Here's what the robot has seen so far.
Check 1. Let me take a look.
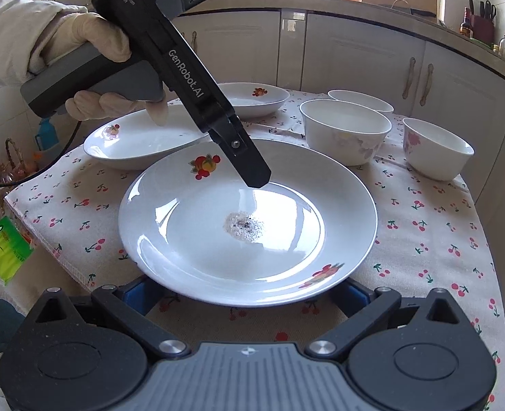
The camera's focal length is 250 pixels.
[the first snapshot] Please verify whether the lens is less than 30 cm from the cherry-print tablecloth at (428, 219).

yes

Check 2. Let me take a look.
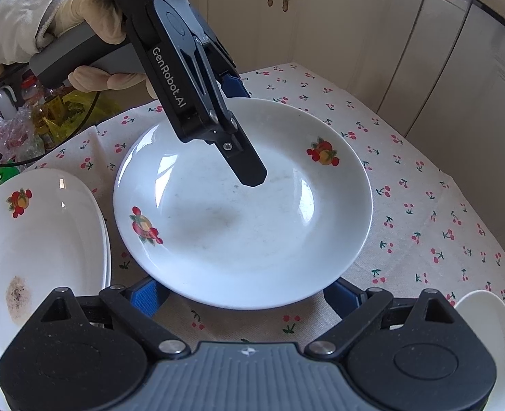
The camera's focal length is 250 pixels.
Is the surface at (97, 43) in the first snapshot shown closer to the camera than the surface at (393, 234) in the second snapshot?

yes

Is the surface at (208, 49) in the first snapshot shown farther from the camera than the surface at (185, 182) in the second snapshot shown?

yes

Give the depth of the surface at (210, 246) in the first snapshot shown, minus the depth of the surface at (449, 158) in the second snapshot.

-24.6 cm

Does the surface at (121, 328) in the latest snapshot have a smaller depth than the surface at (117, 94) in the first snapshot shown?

yes

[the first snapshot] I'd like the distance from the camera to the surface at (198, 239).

~16.0 cm

